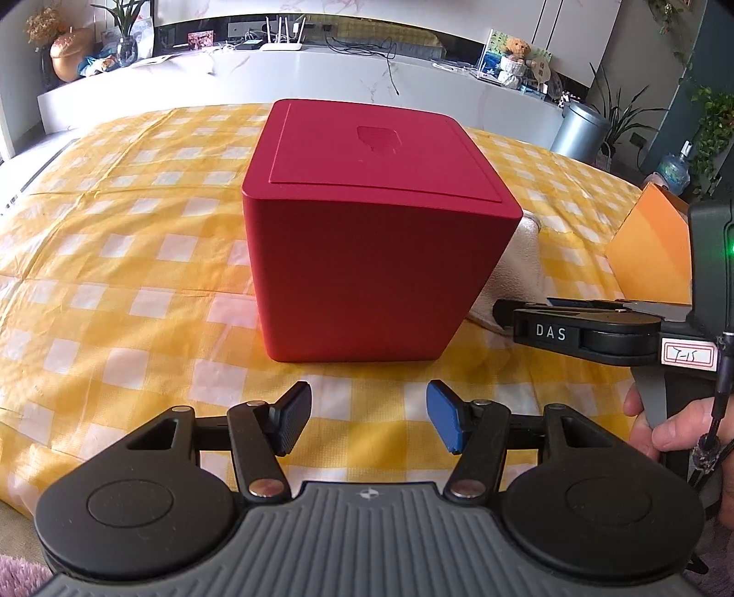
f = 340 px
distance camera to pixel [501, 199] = 136 millimetres
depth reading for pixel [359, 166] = 133 millimetres
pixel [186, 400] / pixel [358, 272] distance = 128 millimetres
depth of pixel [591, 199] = 435 millimetres
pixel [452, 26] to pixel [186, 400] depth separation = 1097 millimetres
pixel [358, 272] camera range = 146 millimetres
